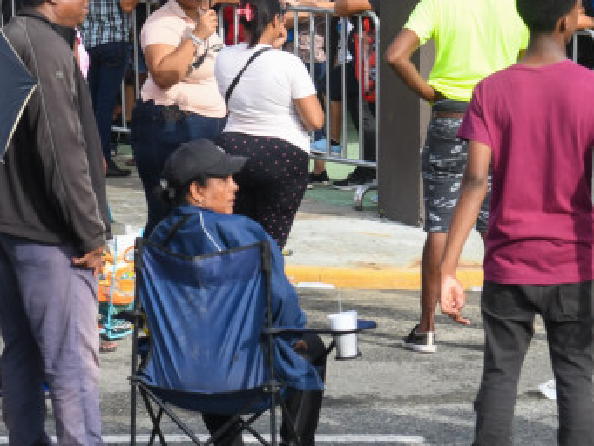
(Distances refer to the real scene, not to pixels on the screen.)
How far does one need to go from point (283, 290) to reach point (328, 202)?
12.1 m

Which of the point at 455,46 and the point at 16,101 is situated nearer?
the point at 16,101

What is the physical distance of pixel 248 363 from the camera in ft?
34.6

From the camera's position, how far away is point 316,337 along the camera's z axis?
37.4 ft

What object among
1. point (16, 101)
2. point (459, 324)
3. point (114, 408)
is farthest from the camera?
point (459, 324)

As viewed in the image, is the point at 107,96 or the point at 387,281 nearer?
the point at 387,281

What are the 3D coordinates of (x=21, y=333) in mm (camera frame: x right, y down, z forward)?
(-988, 397, 10896)

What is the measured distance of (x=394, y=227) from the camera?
21.0 m

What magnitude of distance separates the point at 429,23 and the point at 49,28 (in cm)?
501

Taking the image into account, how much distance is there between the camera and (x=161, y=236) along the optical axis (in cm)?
1084

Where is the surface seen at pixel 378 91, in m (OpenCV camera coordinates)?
(0.58, -0.93, 21.55)

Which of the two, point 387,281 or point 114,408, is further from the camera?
point 387,281

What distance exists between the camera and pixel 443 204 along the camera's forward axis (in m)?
15.3

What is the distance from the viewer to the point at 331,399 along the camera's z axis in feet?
45.5

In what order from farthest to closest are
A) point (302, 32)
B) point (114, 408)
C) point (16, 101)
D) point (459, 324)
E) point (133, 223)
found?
point (302, 32), point (133, 223), point (459, 324), point (114, 408), point (16, 101)

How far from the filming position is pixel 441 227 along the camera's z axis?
15.3 meters

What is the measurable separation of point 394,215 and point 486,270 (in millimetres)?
10981

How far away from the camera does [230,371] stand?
1051cm

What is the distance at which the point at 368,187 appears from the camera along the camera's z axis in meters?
22.6

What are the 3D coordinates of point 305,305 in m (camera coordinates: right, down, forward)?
(0.05, 0.47, 17.18)

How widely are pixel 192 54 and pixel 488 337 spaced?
12.9 ft

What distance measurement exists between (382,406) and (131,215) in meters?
8.08

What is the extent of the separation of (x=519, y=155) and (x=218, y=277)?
3.85ft
